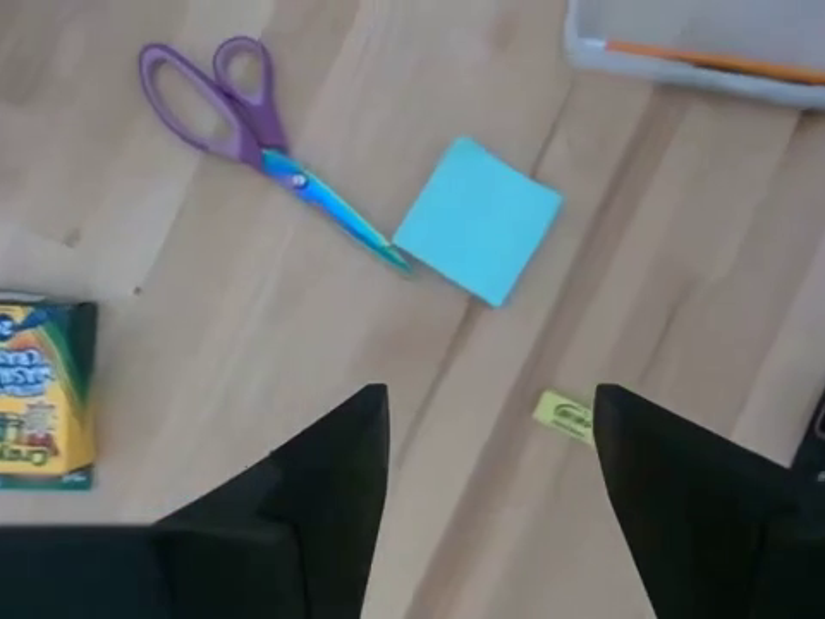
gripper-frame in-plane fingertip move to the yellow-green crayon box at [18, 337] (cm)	left 25.0; down 6.2
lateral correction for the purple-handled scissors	left
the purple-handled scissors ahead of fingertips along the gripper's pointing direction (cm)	25.1
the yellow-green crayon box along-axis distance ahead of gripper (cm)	18.9
